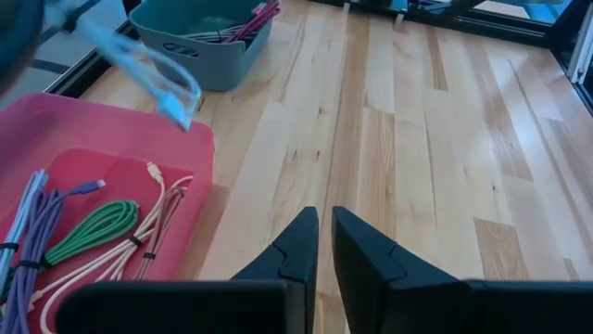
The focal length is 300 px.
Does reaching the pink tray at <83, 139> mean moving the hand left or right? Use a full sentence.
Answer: Aligning the TCP with the pink tray at <83, 139> requires a shift to the left.
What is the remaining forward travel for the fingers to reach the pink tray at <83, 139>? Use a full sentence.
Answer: The remaining forward travel before the fingers are even with the pink tray at <83, 139> is 20.8 cm.
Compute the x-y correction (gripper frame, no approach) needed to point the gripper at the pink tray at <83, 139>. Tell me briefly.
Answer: You'd move 23.7 cm to the left and 2.2 cm down.
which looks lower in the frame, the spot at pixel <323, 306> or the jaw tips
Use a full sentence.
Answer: The spot at pixel <323, 306> is lower in the frame.
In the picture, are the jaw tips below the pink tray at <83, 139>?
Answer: Yes.
